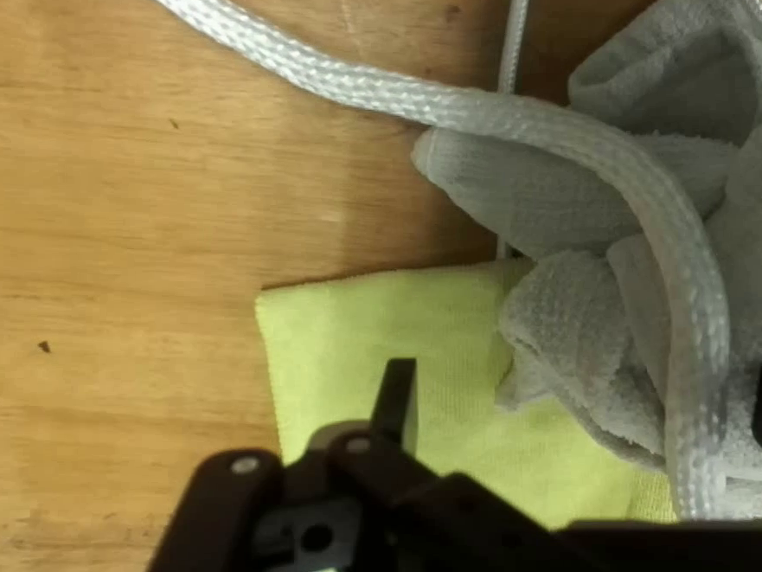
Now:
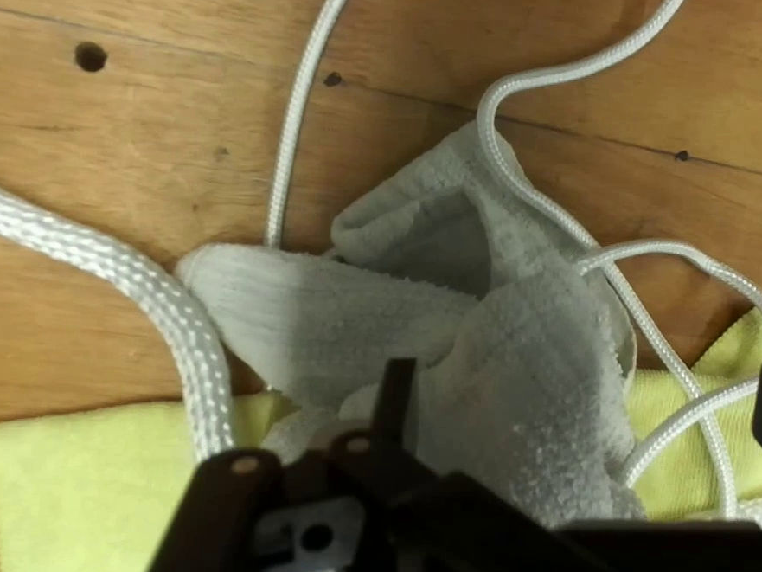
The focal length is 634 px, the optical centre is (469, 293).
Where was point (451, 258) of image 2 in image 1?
[700, 110]
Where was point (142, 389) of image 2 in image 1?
[384, 258]
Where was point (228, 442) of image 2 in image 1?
[475, 305]
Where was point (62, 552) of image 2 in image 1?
[324, 406]
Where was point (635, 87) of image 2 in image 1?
out of view
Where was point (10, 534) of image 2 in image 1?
[282, 389]
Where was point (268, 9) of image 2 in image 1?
out of view
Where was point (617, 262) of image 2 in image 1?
out of view
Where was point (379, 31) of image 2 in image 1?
out of view
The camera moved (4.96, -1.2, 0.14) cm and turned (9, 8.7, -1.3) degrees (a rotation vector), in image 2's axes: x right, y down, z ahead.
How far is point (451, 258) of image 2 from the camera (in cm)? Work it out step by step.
In image 1: (700, 110)
Lens distortion: small
With the camera's turn undone = (700, 110) rotated by (-9, -8.7, 1.3) degrees = (593, 223)
Parallax in x = 593 - 451 = 142 px
Pixels from centre = 593 - 469 = 124 px
Depth = (focal length * move right - pixels from centre * move ahead) / parallax = (634 * 4.96 - 124 * 0.14) / 142 = (3144.64 - 17.36) / 142 = 3127.28 / 142 = 22.0 cm
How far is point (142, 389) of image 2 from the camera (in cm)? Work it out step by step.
In image 1: (384, 258)
Lens distortion: small
With the camera's turn undone = (384, 258) rotated by (-9, -8.7, 1.3) degrees = (282, 355)
Parallax in x = 282 - 142 = 140 px
Pixels from centre = 282 - 469 = -187 px
Depth = (focal length * move right - pixels from centre * move ahead) / parallax = (634 * 4.96 - (-187) * 0.14) / 140 = (3144.64 - (-26.18)) / 140 = 3170.82 / 140 = 22.6 cm
